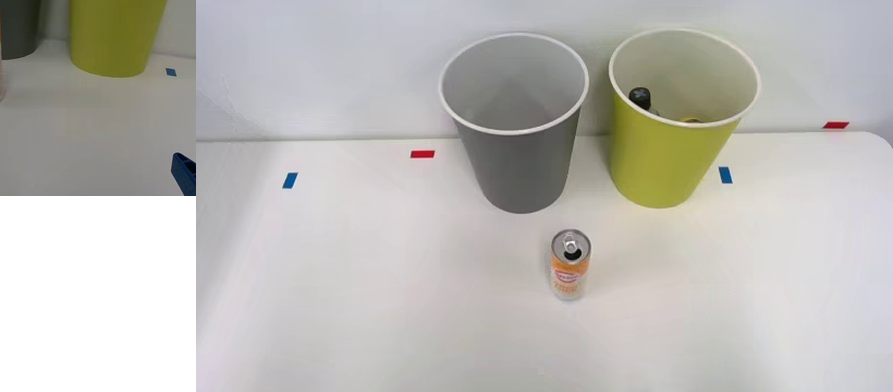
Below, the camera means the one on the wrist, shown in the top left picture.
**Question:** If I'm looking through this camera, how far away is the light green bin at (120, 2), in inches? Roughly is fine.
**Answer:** 16 in

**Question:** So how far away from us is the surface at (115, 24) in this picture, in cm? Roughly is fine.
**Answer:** 44 cm

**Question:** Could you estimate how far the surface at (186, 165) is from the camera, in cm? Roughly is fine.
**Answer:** 14 cm

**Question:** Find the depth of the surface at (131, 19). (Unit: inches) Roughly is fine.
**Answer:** 17 in

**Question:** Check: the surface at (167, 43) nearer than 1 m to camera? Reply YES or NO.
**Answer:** YES

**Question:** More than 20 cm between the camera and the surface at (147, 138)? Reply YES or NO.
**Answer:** YES

